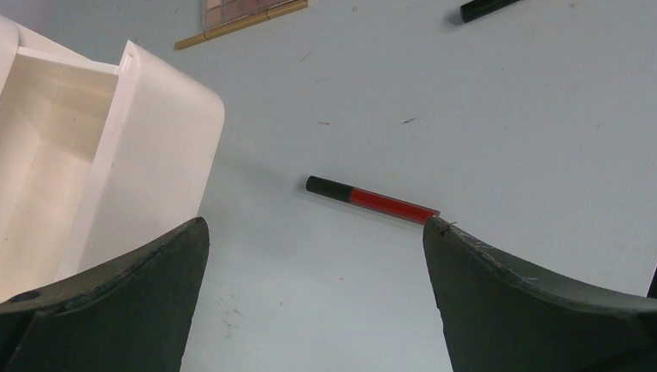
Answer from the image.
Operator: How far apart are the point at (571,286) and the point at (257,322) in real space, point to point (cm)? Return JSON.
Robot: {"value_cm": 26.4}
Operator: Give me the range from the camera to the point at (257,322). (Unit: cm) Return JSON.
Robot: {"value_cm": 30.1}
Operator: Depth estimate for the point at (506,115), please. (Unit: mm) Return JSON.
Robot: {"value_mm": 258}
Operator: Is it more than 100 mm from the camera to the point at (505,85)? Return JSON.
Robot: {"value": true}
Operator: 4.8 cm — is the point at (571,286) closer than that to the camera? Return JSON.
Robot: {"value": false}
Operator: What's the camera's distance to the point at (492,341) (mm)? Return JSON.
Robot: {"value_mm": 91}
